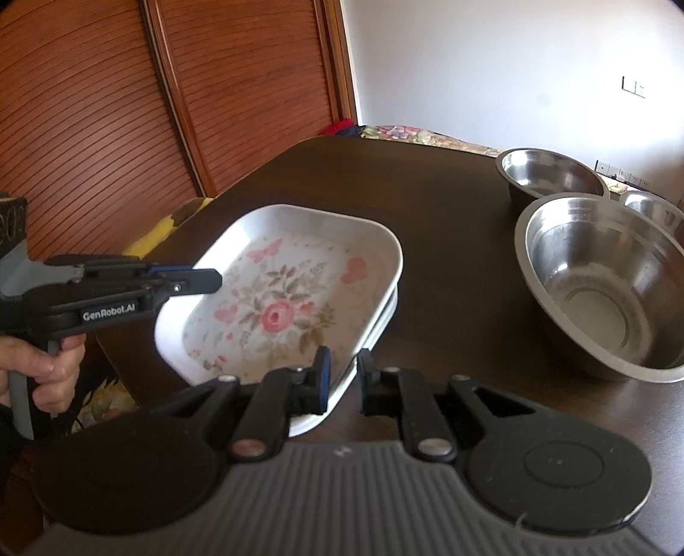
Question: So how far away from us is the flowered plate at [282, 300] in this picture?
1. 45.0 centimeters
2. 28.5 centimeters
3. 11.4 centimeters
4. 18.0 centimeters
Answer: 4

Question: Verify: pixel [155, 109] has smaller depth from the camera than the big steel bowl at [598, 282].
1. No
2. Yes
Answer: 1

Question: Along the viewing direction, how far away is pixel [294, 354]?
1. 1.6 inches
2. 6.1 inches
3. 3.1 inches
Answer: 2

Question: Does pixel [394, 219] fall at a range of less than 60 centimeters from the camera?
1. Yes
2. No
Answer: 1

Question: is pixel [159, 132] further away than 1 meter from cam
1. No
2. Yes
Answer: 1

